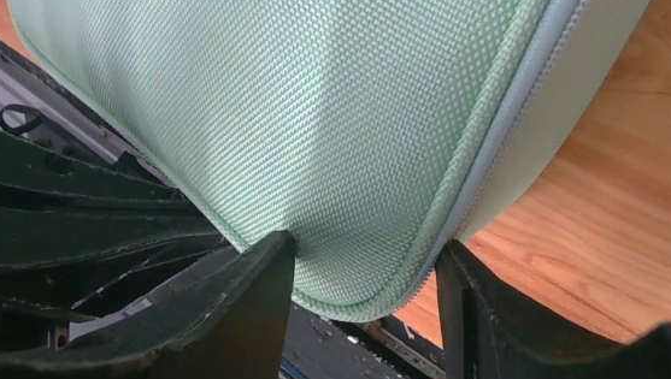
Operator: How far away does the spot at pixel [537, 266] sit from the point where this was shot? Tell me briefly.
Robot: Maybe 8.4 inches.
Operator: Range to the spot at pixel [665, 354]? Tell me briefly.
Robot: Approximately 1.2 inches.
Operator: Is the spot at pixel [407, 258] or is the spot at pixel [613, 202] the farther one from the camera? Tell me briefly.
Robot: The farther one is the spot at pixel [613, 202].
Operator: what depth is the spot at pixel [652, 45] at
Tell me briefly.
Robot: It's about 6.3 inches away.
